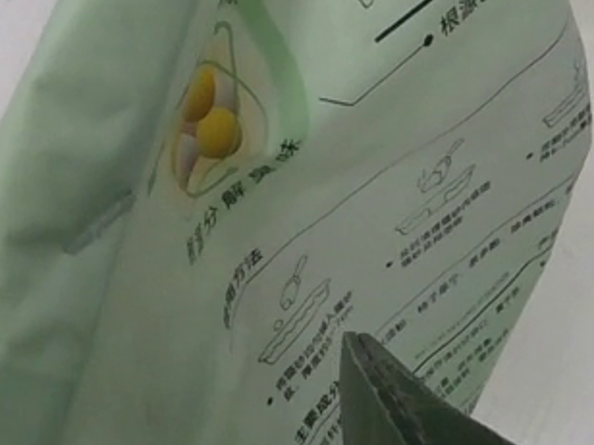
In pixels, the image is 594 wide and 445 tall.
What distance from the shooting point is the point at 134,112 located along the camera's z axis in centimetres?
8.1

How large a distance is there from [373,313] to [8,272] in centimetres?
9.9

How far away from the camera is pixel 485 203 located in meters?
0.173

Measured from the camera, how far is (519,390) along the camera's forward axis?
322 mm

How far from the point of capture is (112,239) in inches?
3.16

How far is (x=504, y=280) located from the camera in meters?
0.188

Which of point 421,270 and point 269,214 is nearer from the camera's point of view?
point 269,214

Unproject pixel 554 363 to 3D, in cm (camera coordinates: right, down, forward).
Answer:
(9.8, 5.4, 32.5)

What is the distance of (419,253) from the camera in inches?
6.49

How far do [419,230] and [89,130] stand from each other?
0.313 ft

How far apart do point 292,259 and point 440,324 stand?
0.046 meters

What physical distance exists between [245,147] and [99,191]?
0.054 m

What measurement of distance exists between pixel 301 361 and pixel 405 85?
5.4cm

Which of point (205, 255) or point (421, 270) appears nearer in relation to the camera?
point (205, 255)

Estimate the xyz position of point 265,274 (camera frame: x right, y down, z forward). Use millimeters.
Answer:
(-6, 9, 143)

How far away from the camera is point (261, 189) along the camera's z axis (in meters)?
0.136

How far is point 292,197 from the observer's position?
14.2 cm

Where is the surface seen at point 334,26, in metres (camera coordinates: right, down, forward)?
(0.006, -0.032, 0.137)

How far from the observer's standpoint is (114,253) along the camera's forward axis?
81 millimetres

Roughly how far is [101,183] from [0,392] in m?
0.021
